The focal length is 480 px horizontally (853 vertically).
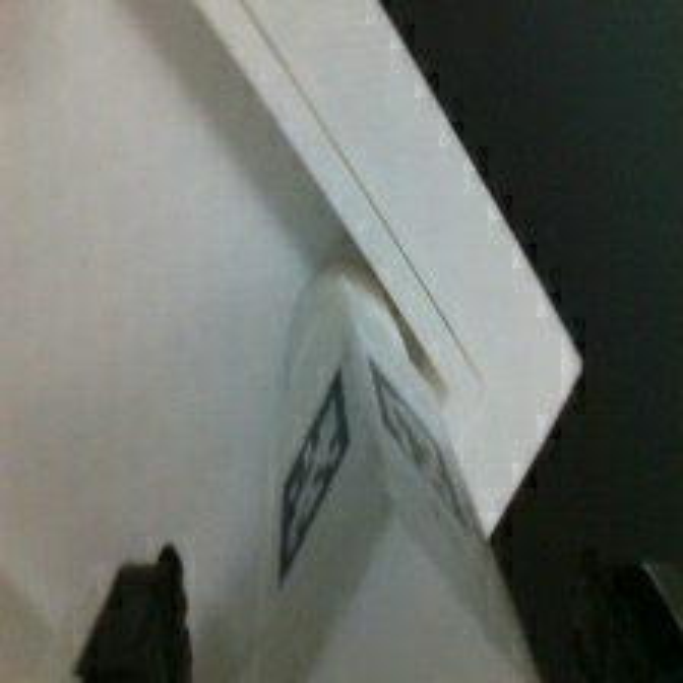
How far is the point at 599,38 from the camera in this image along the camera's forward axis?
145 millimetres

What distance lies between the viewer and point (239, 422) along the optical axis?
0.151m

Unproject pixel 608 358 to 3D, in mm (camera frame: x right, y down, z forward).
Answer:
(88, 4, 163)

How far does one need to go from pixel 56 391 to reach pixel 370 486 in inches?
4.67

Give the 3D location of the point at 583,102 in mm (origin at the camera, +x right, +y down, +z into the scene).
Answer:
(73, -40, 148)

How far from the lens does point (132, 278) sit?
141 mm

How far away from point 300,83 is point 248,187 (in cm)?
3.4

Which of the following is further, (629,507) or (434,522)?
(629,507)

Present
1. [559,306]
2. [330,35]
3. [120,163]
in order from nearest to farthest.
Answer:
[330,35]
[120,163]
[559,306]

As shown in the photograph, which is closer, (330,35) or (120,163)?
(330,35)

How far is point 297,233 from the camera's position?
5.62 inches

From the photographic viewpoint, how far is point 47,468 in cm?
14.9

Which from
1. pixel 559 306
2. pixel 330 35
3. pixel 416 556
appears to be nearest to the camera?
pixel 416 556

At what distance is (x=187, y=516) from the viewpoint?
0.509ft

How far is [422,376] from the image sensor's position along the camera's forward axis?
0.129m

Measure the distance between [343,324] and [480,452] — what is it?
4.9 centimetres

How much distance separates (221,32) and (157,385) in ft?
0.223

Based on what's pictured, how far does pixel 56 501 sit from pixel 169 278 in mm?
55

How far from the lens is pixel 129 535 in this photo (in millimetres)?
155

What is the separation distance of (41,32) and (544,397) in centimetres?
14.6

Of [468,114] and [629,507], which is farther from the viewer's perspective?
[629,507]

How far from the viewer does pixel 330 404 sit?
9.4cm

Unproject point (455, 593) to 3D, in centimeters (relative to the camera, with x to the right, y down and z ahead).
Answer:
(1.4, 1.9, 6.3)
